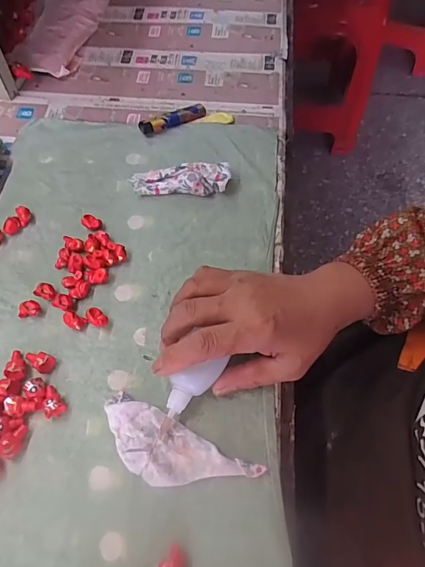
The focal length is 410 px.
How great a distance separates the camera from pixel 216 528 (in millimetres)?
296

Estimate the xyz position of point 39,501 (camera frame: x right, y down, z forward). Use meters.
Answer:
(-0.132, 0.165, 0.297)

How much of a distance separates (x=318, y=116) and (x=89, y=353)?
123.4 cm

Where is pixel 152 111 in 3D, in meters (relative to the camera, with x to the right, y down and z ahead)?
(-0.074, -0.209, 0.497)

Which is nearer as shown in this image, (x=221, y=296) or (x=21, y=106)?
(x=221, y=296)

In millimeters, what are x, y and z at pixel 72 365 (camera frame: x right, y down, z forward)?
(-124, 72, 349)

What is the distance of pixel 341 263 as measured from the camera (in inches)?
14.44

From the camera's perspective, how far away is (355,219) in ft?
4.337

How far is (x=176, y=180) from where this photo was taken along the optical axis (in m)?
0.427

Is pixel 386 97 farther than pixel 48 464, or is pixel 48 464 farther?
pixel 386 97

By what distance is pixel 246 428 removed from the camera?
329 mm

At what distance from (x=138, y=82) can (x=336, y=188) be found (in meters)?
0.993

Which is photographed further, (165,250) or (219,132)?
(219,132)

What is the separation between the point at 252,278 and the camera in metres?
0.338

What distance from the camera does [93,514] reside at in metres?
0.294

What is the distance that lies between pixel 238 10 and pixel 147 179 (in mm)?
327

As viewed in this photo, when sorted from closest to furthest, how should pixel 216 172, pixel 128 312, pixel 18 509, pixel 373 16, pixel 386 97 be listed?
1. pixel 18 509
2. pixel 128 312
3. pixel 216 172
4. pixel 373 16
5. pixel 386 97

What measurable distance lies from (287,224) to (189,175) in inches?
36.70

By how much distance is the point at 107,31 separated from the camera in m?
0.571

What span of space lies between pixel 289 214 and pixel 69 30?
35.60 inches

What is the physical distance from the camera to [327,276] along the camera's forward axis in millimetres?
358

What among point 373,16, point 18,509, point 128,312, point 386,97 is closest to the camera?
point 18,509

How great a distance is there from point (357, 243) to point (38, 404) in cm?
31.6
